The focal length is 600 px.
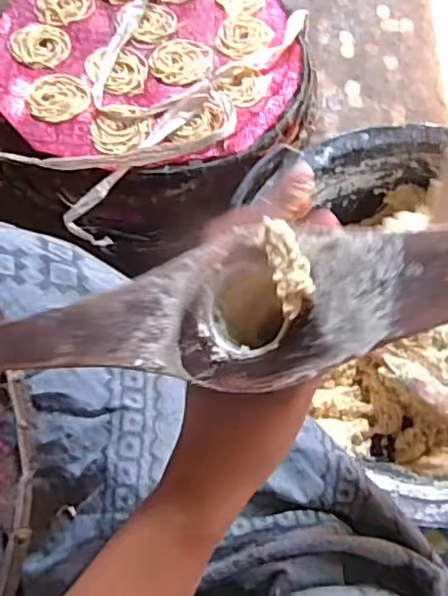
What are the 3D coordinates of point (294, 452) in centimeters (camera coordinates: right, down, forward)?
(5.3, 11.2, 45.7)

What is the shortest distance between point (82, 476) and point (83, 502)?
0.018m

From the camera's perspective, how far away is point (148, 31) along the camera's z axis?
75.7cm

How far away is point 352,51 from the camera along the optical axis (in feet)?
2.988

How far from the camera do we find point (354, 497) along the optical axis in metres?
0.442

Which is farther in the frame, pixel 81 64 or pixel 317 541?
pixel 81 64

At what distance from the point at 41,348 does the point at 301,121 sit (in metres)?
0.550

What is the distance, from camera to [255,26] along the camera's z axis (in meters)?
0.756

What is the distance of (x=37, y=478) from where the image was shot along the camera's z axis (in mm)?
444

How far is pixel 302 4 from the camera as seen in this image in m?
0.948

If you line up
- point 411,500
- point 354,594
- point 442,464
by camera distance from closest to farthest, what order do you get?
1. point 354,594
2. point 411,500
3. point 442,464

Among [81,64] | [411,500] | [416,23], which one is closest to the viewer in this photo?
[411,500]

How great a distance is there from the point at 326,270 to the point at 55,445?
0.277 meters

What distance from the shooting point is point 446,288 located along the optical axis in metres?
0.208

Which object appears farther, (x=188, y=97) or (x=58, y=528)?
(x=188, y=97)

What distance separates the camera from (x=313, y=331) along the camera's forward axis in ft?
0.759

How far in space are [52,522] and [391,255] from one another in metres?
0.335

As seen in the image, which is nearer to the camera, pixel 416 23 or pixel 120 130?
pixel 120 130

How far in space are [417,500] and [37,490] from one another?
1.075 ft

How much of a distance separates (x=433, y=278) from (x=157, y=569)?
170 millimetres

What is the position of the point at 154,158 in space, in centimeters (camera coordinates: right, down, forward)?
(-7.4, -15.2, 65.2)

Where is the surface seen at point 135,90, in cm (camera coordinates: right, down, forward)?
(-10.7, -25.5, 73.4)

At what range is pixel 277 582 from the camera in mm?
411
